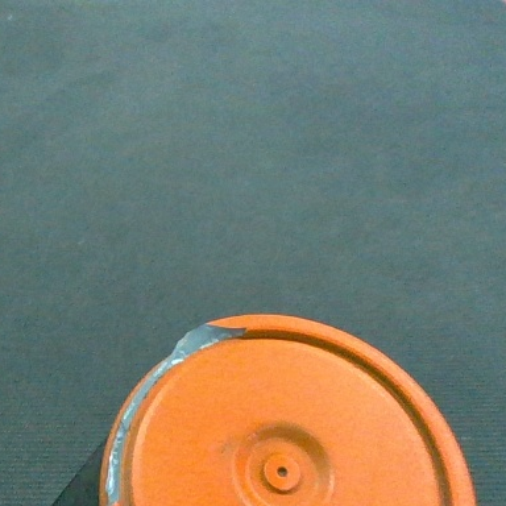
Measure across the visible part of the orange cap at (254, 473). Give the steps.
True size: about 4.6 cm
Endpoints: (102, 473), (468, 473)
Apparent size = 468 - 102 = 366 px
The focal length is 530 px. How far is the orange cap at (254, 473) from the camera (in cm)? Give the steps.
Distance from the camera = focal length * true size / apparent size = 530 * 4.6 / 366 = 6.7 cm
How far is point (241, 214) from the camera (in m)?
0.39
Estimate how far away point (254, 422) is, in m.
0.07
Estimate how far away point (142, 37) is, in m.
0.72
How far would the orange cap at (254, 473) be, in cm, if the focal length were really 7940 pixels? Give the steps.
Distance from the camera = focal length * true size / apparent size = 7940 * 4.6 / 366 = 99.8 cm
